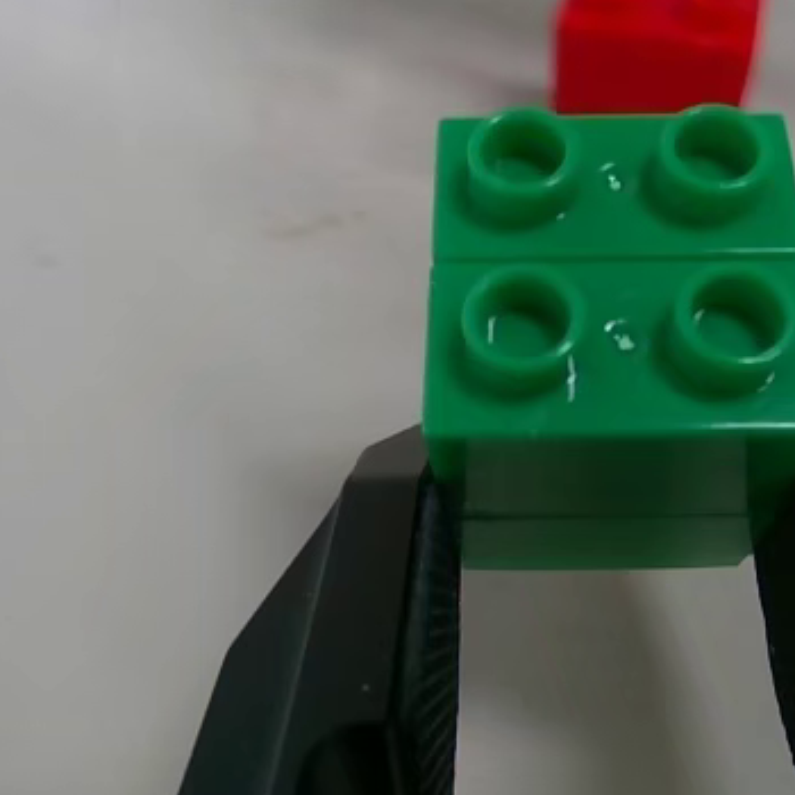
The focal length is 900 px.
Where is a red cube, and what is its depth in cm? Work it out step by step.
Position in the image: (664, 5)
Edge pixels: (561, 2), (762, 22)
Apparent span = sqrt((762 - 561)^2 + (22 - 2)^2) = 202 px
Actual span: about 3.1 cm
Depth = focal length * actual span / apparent span = 900 * 3.1 / 202 = 13.8 cm
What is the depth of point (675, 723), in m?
0.109
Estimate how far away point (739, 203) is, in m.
0.084
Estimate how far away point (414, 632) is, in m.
0.067
